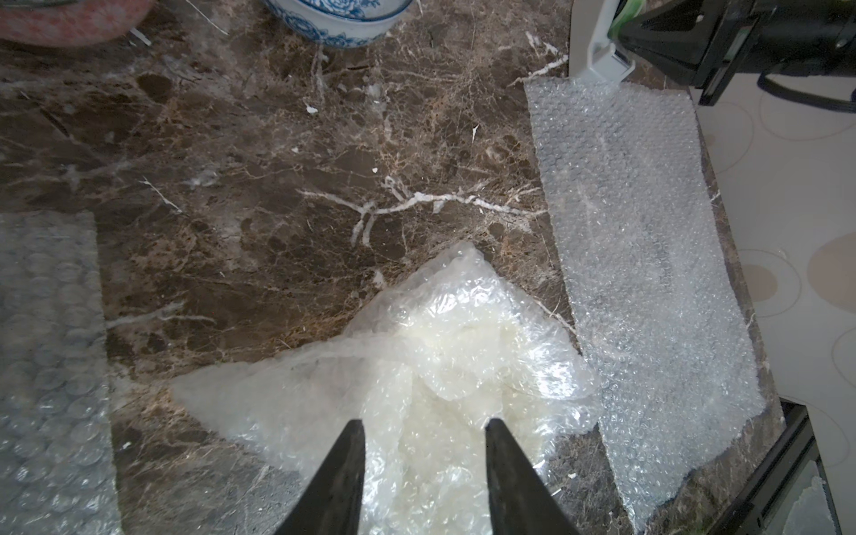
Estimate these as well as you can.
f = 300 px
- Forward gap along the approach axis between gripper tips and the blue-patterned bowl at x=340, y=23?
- 14.7 cm.
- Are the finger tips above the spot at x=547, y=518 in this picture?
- Yes.
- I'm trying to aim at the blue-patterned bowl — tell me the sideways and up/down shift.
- 4.7 cm to the left, 12.7 cm up.
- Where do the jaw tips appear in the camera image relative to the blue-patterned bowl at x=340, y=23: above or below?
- Below.
